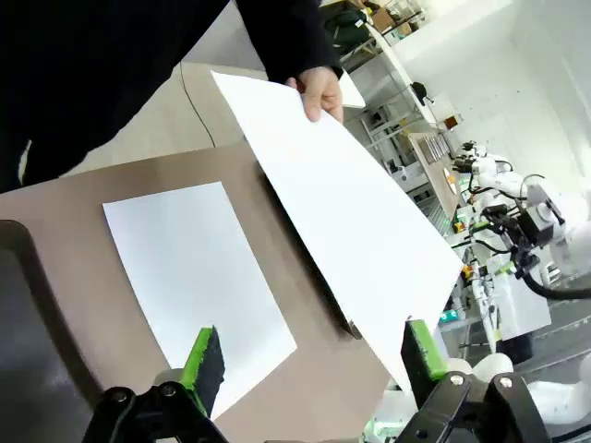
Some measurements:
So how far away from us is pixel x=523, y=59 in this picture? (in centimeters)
Close to 294.3 centimeters.
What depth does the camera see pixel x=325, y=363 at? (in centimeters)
53.8 centimeters or so.
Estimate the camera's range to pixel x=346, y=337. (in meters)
Its depth is about 0.610 meters.
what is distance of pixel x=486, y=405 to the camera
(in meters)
Roughly 0.085 meters from the viewpoint.
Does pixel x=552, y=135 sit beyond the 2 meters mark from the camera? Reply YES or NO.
YES
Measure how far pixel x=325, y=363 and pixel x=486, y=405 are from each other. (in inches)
Straight line: 18.9 inches.
